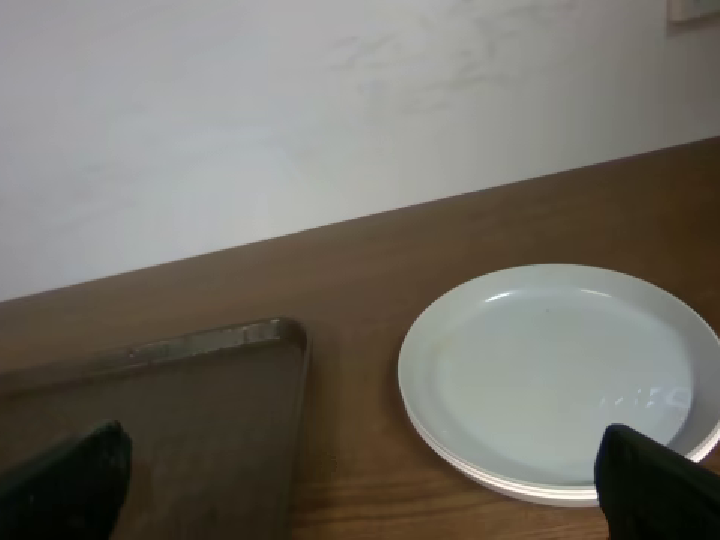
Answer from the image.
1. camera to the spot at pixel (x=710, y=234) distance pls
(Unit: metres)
The camera is 0.413 metres from the spot at pixel (x=710, y=234).
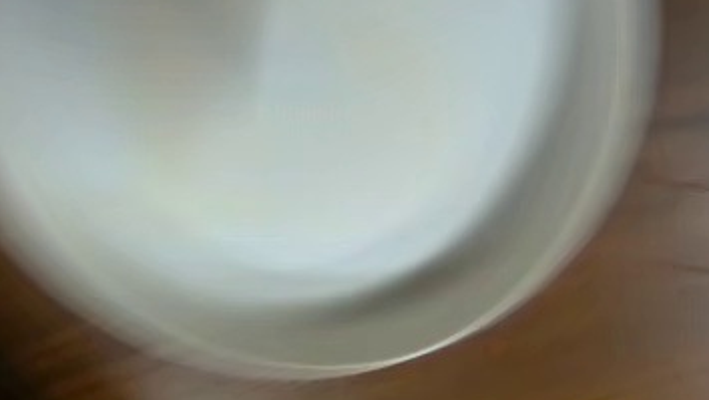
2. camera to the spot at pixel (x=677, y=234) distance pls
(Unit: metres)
The camera is 0.170 metres from the spot at pixel (x=677, y=234).
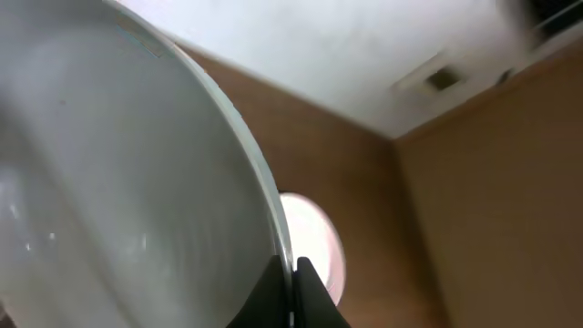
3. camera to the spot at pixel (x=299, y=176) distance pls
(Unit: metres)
The camera is 0.528 metres from the spot at pixel (x=299, y=176).
